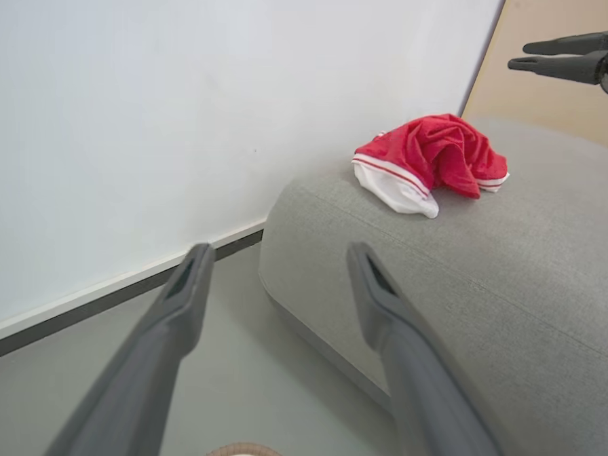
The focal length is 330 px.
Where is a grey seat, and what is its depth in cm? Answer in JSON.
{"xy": [533, 273], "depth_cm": 37.9}
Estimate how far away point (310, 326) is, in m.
0.58
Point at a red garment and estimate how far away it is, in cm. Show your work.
Pixel: (433, 153)
Edges: (372, 190), (487, 141)
Size in the image = sqrt((487 - 372)**2 + (190 - 141)**2) = 125 px
Physical size ~ 18.2 cm
Depth = focal length * physical size / size in the image = 330 * 18.2 / 125 = 48.0 cm
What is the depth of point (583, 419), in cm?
32.1
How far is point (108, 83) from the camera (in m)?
0.50
